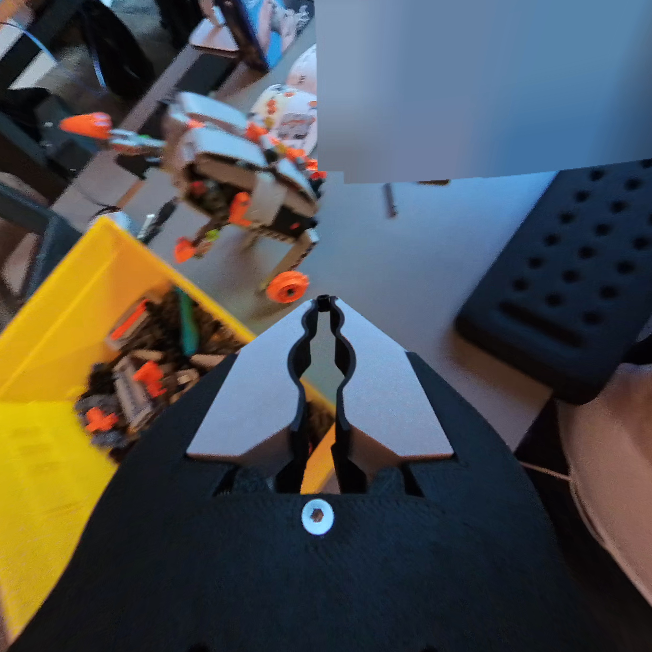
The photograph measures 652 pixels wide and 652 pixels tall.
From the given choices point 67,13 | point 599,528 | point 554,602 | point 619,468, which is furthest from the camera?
point 67,13

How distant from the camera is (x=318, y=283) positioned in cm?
28.4

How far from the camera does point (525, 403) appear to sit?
0.201 m

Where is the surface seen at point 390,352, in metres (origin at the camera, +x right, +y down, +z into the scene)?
(0.022, 0.009, 0.095)

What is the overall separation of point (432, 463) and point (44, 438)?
14.06 inches

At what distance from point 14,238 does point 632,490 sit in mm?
3129

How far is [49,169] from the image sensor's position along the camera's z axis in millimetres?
1190

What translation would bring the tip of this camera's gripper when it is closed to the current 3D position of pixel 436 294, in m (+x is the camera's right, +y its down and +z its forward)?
(0.099, -0.013, 0.091)

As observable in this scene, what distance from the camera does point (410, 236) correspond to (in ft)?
0.880

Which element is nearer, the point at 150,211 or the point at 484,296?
the point at 484,296

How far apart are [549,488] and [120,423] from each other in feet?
1.456

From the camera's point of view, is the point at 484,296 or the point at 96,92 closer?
the point at 484,296

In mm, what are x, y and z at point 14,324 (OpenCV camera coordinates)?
(-280, -1, 246)

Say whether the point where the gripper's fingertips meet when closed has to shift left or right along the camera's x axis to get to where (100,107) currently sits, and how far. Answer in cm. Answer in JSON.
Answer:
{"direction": "left", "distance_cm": 174.0}

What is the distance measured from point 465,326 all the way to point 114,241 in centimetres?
33.2

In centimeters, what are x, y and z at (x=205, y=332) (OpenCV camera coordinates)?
(-13.0, 0.7, 29.6)

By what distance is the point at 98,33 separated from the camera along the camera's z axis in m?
1.742

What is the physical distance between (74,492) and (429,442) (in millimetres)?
313

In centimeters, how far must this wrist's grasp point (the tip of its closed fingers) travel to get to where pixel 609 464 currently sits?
26.5

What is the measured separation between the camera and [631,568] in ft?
0.719

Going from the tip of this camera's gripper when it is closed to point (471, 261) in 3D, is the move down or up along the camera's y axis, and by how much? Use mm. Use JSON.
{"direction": "up", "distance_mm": 43}

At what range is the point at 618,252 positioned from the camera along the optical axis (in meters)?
0.193

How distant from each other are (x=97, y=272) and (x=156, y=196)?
20.0 centimetres

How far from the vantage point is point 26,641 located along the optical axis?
0.133 feet

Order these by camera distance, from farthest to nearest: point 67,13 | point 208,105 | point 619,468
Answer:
point 67,13 → point 619,468 → point 208,105

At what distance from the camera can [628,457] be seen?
206mm

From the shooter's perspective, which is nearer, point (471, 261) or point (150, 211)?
point (471, 261)
